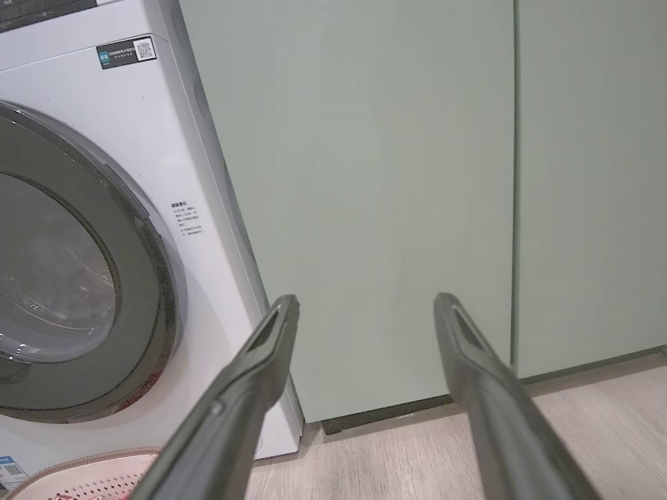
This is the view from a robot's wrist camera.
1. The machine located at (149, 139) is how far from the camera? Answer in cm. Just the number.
46.9
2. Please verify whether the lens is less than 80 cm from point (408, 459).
Yes.
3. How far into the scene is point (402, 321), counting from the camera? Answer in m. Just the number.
0.585
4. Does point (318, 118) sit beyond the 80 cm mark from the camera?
No.
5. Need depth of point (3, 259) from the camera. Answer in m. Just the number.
0.553
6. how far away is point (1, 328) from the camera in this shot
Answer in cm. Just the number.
59.0
